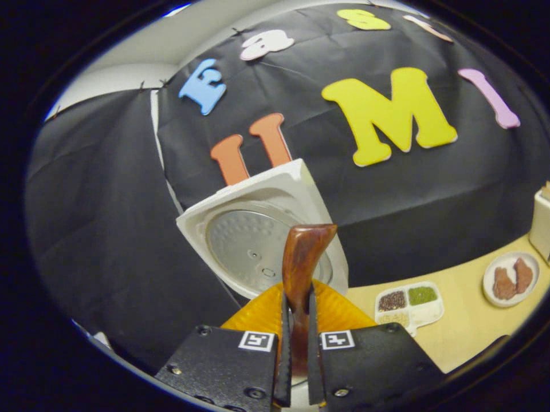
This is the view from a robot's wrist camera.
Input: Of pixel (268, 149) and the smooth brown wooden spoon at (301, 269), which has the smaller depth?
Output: smooth brown wooden spoon at (301, 269)
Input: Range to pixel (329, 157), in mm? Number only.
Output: 474
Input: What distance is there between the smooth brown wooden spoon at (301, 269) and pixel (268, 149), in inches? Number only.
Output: 18.4
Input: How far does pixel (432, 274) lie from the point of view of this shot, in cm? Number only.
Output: 31.5
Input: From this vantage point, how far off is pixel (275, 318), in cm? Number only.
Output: 8.3
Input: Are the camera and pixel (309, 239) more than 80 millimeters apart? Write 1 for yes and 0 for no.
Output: 1
